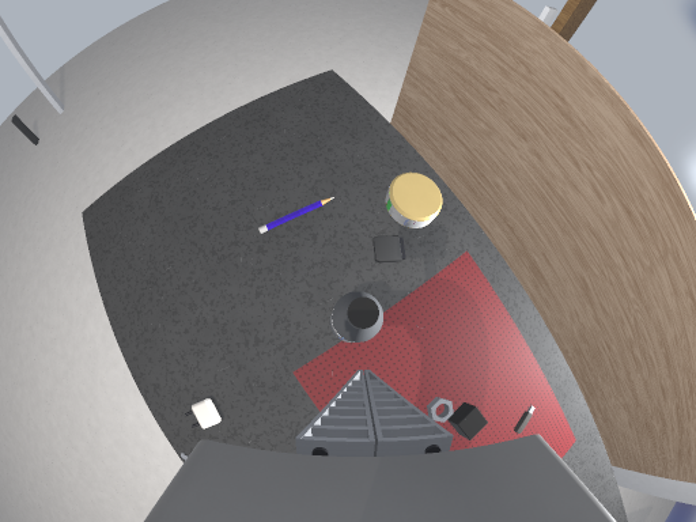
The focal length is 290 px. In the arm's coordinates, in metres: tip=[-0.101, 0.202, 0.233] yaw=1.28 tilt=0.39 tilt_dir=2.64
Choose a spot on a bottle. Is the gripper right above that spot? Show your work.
Bottle: pixel (358, 317)
Going straight down, the gripper lands at: (338, 356)
Offset right in the picture ~ 0.010 m
Offset up in the picture ~ 0.041 m
Picture right, in the arm's axes = (cos(yaw), sin(yaw)) = (cos(1.28), sin(1.28)) = (0.287, 0.958)
Picture up, in the arm's axes = (-sin(yaw), cos(yaw)) = (-0.958, 0.287)
Move = offset right * picture right + offset up * picture up = 0.010 * (0.287, 0.958) + 0.041 * (-0.958, 0.287) = (-0.036, 0.021) m
New position = tip + move = (-0.101, 0.202) + (-0.036, 0.021) = (-0.137, 0.223) m
Length of the move = sqrt((-0.036)**2 + 0.021**2) = 0.042 m
Lined up (within 0.02 m)? 0.042 >= 0.02, so no
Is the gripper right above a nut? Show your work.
Nut: pixel (443, 413)
Going straight down, the gripper lands at: (338, 356)
Offset right in the picture ~ 0.151 m
Offset up in the picture ~ -0.087 m
Picture right, in the arm's axes = (cos(yaw), sin(yaw)) = (cos(1.28), sin(1.28)) = (0.287, 0.958)
Picture up, in the arm's axes = (-sin(yaw), cos(yaw)) = (-0.958, 0.287)
Move = offset right * picture right + offset up * picture up = 0.151 * (0.287, 0.958) + (-0.087) * (-0.958, 0.287) = (0.127, 0.120) m
New position = tip + move = (-0.101, 0.202) + (0.127, 0.120) = (0.026, 0.322) m
Length of the move = sqrt(0.127**2 + 0.120**2) = 0.175 m
Lined up (within 0.02 m)? 0.175 >= 0.02, so no
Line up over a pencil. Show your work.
Pencil: pixel (292, 215)
Going straight down, the gripper lands at: (338, 356)
Offset right in the picture ~ -0.074 m
Offset up in the picture ~ 0.196 m
Picture right, in the arm's axes = (cos(yaw), sin(yaw)) = (cos(1.28), sin(1.28)) = (0.287, 0.958)
Picture up, in the arm's axes = (-sin(yaw), cos(yaw)) = (-0.958, 0.287)
Move = offset right * picture right + offset up * picture up = -0.074 * (0.287, 0.958) + 0.196 * (-0.958, 0.287) = (-0.209, -0.015) m
New position = tip + move = (-0.101, 0.202) + (-0.209, -0.015) = (-0.310, 0.187) m
Length of the move = sqrt((-0.209)**2 + (-0.015)**2) = 0.210 m
Lined up before moving (within 0.02 m)? 0.210 >= 0.02, so no
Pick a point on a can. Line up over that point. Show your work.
Can: pixel (413, 200)
Going straight down, the gripper lands at: (338, 356)
Offset right in the picture ~ 0.101 m
Offset up in the picture ~ 0.221 m
Picture right, in the arm's axes = (cos(yaw), sin(yaw)) = (cos(1.28), sin(1.28)) = (0.287, 0.958)
Picture up, in the arm's axes = (-sin(yaw), cos(yaw)) = (-0.958, 0.287)
Move = offset right * picture right + offset up * picture up = 0.101 * (0.287, 0.958) + 0.221 * (-0.958, 0.287) = (-0.183, 0.160) m
New position = tip + move = (-0.101, 0.202) + (-0.183, 0.160) = (-0.284, 0.362) m
Length of the move = sqrt((-0.183)**2 + 0.160**2) = 0.243 m
Lined up before moving (within 0.02 m)? 0.243 >= 0.02, so no
